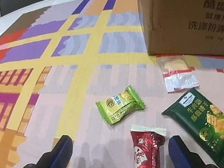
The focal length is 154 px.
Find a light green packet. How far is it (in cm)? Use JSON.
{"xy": [120, 107], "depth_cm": 15.9}
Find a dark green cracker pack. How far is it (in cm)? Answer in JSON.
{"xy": [204, 127], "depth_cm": 13.6}
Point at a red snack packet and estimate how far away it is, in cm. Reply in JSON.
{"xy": [147, 164], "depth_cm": 11.6}
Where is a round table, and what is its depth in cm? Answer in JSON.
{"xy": [22, 67], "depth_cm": 24.1}
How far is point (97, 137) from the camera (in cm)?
15.3
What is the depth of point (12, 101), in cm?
19.6
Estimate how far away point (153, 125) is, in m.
0.16
